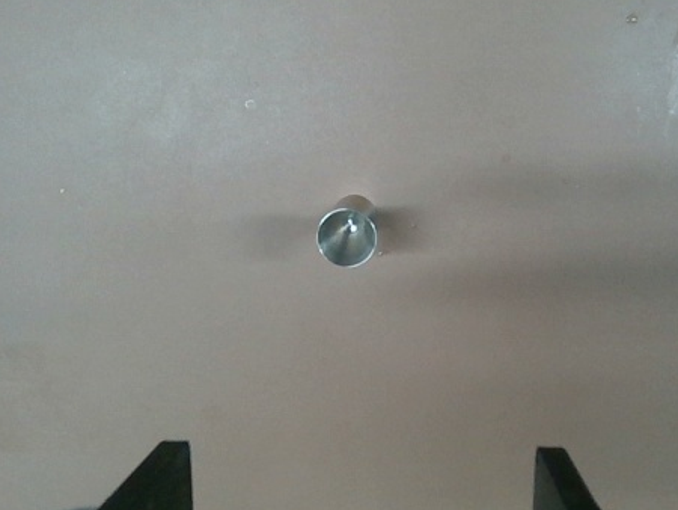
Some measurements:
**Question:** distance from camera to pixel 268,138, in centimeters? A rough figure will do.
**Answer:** 57

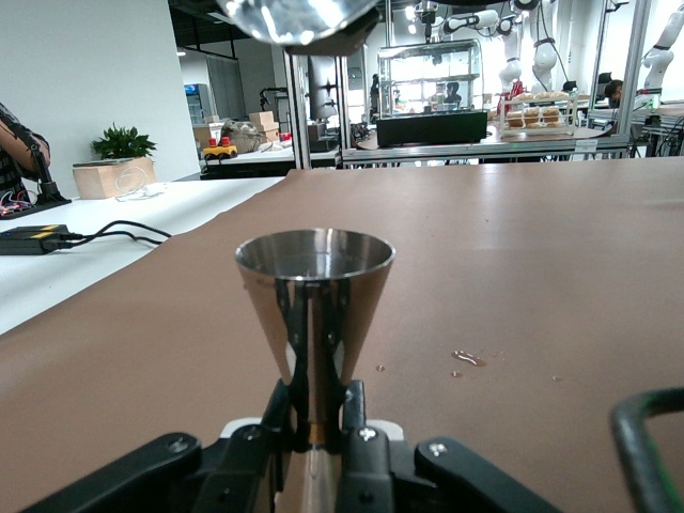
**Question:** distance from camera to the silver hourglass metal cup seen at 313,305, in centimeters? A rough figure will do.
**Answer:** 10

